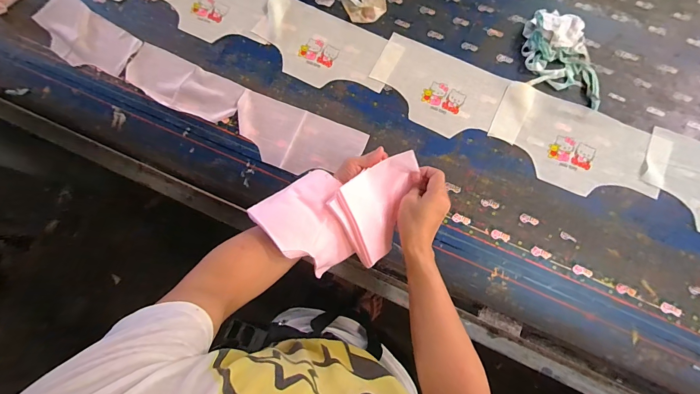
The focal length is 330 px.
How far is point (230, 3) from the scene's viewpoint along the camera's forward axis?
0.755m

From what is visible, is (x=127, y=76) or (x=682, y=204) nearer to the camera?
(x=682, y=204)

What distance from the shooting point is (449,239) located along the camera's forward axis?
62.5 centimetres

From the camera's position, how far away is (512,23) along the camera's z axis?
71.2 cm

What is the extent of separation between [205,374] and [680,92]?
0.933 metres

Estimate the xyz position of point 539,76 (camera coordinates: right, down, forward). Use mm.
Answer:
(384, -245, 674)

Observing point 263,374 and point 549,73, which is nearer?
point 263,374

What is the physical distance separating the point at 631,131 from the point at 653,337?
376 mm

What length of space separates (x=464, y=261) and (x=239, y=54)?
638mm

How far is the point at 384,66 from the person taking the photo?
70.1 cm

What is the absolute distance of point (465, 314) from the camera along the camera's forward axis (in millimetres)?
618

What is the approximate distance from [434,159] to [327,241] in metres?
0.290

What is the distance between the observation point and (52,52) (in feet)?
2.429

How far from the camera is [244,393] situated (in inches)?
10.88

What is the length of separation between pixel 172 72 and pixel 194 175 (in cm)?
23.6

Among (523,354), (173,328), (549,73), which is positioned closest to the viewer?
(173,328)

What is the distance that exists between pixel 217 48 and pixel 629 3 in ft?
2.932

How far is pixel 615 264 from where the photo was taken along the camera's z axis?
0.595 metres

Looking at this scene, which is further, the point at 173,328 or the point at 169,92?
the point at 169,92

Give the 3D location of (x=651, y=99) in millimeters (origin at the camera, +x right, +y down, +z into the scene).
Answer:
(600, -194, 659)

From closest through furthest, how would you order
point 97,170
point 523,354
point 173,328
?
point 173,328 < point 523,354 < point 97,170

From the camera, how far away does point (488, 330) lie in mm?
600

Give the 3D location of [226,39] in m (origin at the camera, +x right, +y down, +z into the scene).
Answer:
(-0.277, -0.353, 0.742)
